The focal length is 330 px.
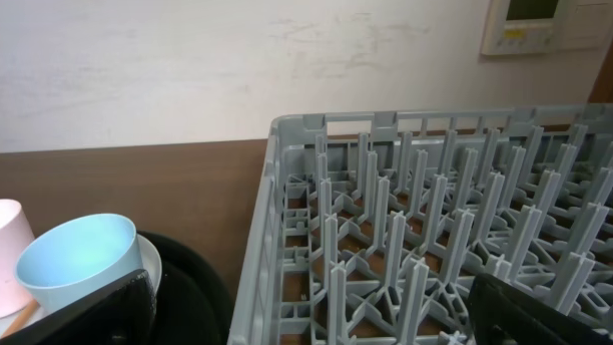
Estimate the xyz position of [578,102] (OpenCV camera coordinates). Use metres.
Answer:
(0.542, -0.139, 0.640)

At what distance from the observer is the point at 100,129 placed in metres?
0.606

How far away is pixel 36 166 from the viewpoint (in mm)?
567

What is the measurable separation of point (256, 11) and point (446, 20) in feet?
1.055

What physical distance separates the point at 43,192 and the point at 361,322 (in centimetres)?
50.7

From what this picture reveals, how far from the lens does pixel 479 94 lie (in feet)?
2.034

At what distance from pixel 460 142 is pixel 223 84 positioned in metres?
0.401

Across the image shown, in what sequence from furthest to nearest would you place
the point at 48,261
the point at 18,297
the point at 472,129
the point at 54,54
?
1. the point at 54,54
2. the point at 472,129
3. the point at 18,297
4. the point at 48,261

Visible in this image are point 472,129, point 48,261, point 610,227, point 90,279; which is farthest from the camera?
point 472,129

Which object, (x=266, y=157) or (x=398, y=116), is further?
(x=398, y=116)

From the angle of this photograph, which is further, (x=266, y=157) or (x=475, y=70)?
(x=475, y=70)

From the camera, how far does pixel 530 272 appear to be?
298 millimetres

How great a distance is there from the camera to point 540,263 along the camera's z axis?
0.314m

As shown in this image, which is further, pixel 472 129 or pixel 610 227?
pixel 472 129

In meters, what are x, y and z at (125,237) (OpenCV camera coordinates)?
(-0.146, 0.052, 0.262)

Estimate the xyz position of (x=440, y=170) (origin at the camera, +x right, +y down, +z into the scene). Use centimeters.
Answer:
(17.5, -0.2, 42.5)

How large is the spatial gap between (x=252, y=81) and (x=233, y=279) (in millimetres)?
371

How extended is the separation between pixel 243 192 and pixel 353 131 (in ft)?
0.701

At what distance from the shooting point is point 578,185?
0.416 meters

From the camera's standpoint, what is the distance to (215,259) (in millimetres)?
355

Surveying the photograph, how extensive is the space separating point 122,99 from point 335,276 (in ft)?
1.791

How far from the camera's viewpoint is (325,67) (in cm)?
57.8

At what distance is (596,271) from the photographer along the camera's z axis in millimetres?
295
